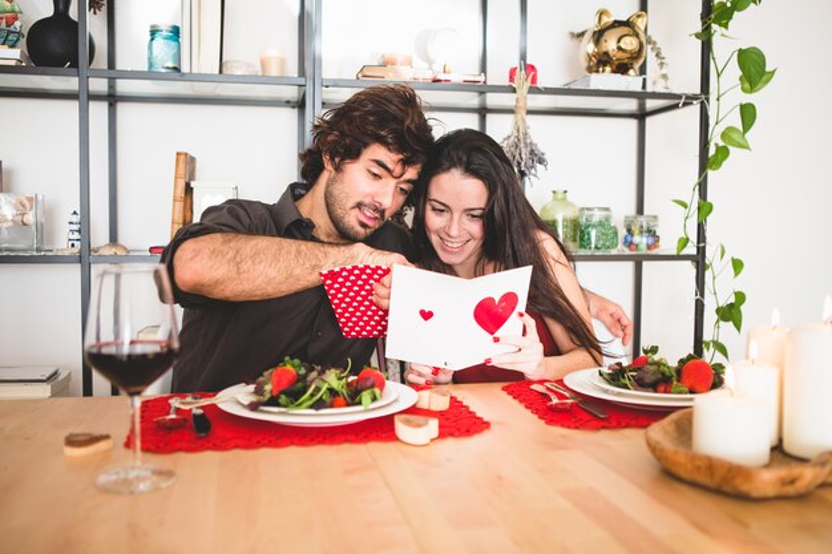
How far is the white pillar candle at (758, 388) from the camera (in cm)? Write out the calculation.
Edges: (769, 364), (771, 446)
True size ≈ 9.9 cm
Apparent size = √((771 − 769)² + (446 − 364)²) = 82 px
Focal length ≈ 690 px
Depth = focal length × true size / apparent size = 690 × 9.9 / 82 = 83.3 cm
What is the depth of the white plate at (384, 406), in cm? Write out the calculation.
Edges: (217, 406), (417, 403)
True size ≈ 29.3 cm
Apparent size = √((417 − 217)² + (406 − 403)²) = 200 px
Depth = focal length × true size / apparent size = 690 × 29.3 / 200 = 101.1 cm
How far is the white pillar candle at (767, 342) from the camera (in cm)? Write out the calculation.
Edges: (775, 309), (765, 364)
True size ≈ 7.3 cm
Apparent size = √((775 − 765)² + (364 − 309)²) = 56 px
Depth = focal length × true size / apparent size = 690 × 7.3 / 56 = 89.9 cm
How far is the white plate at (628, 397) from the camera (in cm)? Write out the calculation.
Edges: (566, 375), (686, 407)
True size ≈ 20.9 cm
Apparent size = √((686 − 566)² + (407 − 375)²) = 124 px
Depth = focal length × true size / apparent size = 690 × 20.9 / 124 = 116.3 cm
